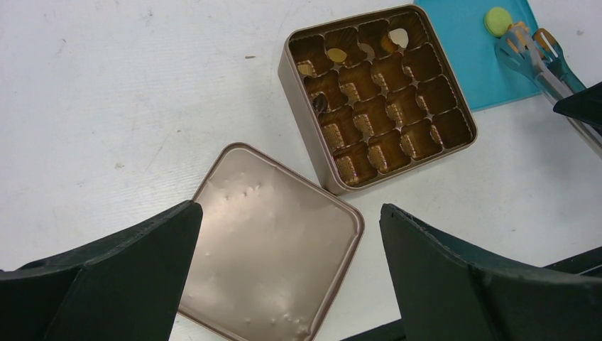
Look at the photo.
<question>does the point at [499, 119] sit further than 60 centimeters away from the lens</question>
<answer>No</answer>
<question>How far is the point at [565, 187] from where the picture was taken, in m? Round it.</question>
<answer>It's 0.43 meters away.</answer>
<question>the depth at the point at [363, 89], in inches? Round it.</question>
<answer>Roughly 14 inches from the viewpoint.</answer>
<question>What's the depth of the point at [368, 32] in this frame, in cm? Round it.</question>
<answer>That's 36 centimeters.</answer>
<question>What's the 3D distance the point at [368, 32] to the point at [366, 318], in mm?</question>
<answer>Approximately 335 millimeters.</answer>
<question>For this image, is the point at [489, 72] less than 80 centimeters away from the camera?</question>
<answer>Yes</answer>
